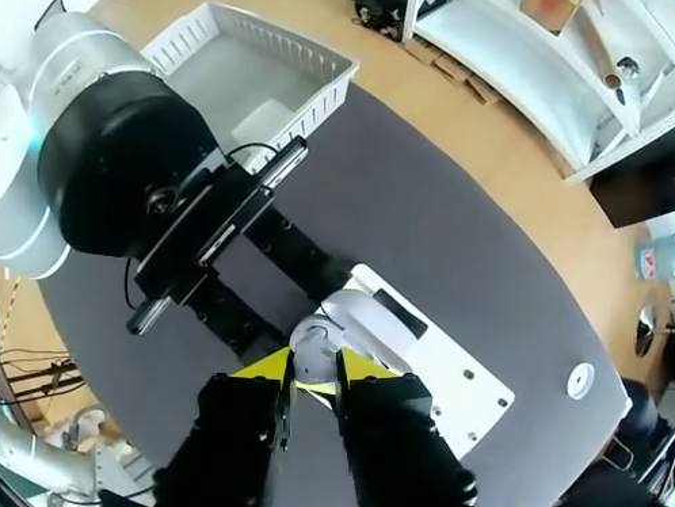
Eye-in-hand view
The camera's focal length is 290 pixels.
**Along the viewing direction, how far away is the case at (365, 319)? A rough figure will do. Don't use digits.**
Eleven centimetres

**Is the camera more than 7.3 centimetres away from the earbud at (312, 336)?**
Yes

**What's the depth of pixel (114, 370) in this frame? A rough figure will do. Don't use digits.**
Thirty-two centimetres

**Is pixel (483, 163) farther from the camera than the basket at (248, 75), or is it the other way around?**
Pixel (483, 163)

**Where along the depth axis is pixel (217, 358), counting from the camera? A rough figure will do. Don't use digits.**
Thirty-two centimetres

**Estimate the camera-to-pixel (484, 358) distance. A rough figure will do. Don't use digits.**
Thirty-two centimetres

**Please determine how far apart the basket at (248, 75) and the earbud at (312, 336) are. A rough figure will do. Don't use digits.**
Forty-three centimetres

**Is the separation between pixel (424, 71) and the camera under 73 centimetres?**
No

